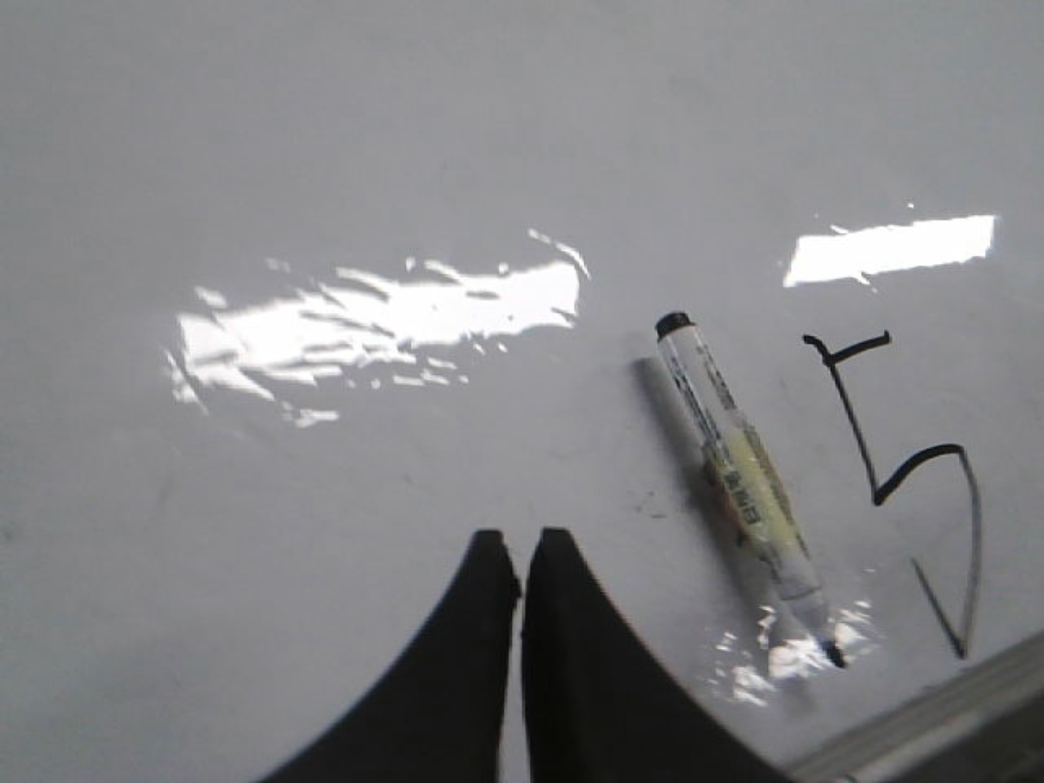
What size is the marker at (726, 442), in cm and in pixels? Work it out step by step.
Physical size ≈ 13.7 cm
Edge pixels: (666, 315), (833, 664)
Size in pixels = √((833 − 666)² + (664 − 315)²) = 387 px
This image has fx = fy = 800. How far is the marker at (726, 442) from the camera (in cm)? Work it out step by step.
Distance from the camera = focal length × physical size ÷ size in pixels = 800 × 13.7 ÷ 387 = 28.3 cm
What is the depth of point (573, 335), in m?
0.309
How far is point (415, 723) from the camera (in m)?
0.068
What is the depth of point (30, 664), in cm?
20.6
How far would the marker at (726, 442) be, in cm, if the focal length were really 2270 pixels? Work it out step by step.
Distance from the camera = focal length × physical size ÷ size in pixels = 2270 × 13.7 ÷ 387 = 80.4 cm
